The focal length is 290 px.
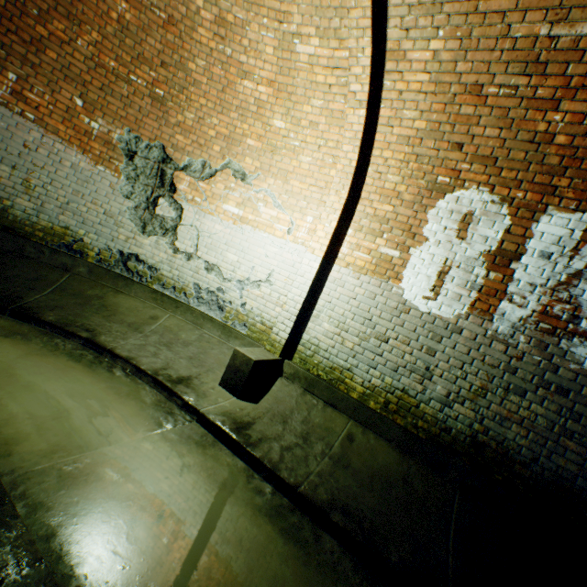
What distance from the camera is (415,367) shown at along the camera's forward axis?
364 centimetres

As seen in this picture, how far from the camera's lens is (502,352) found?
10.8 ft

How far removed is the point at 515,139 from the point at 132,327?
210 inches

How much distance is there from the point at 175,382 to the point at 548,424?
4.04 m

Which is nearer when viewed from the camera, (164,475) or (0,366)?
(164,475)

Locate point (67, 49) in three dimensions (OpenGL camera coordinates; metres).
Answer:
(-3.23, 3.49, -4.19)

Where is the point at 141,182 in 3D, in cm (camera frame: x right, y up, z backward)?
(-258, 190, -499)

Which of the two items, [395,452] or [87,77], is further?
[87,77]

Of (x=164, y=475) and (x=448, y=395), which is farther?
(x=448, y=395)

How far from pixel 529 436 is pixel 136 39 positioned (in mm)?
7121

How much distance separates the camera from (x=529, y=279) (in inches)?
129

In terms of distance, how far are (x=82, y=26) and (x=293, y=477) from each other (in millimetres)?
6303

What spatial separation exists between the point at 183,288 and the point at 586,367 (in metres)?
5.36

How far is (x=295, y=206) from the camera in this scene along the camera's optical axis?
15.3 ft

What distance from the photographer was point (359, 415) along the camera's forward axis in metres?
3.72

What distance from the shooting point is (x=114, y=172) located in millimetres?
4887

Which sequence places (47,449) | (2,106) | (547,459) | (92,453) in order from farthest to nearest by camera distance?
(2,106) > (547,459) > (92,453) > (47,449)

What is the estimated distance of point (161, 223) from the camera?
5090mm

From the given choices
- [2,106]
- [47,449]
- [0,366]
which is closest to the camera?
[47,449]

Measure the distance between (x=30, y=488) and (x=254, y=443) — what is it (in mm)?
1702

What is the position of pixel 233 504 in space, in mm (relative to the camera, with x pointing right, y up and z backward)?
(-458, -1612, -2238)

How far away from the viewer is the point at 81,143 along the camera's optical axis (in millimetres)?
4652

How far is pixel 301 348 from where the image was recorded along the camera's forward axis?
4320mm
